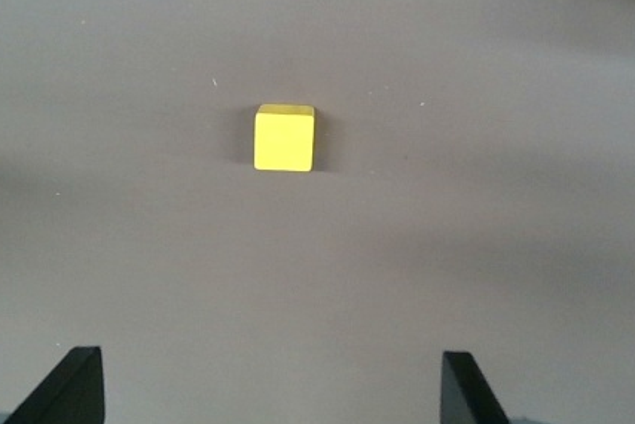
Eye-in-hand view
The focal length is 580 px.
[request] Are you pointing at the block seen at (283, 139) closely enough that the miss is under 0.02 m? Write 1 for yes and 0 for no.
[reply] 0
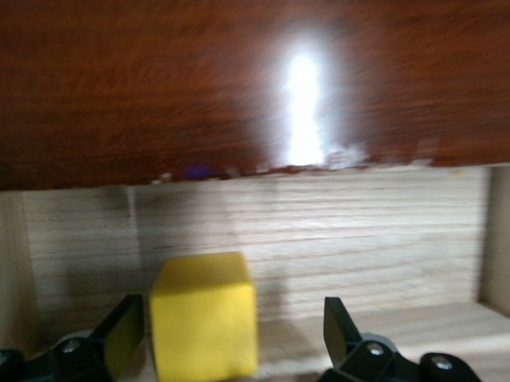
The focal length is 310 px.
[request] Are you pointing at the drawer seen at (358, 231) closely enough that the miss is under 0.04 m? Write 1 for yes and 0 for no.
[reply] 0
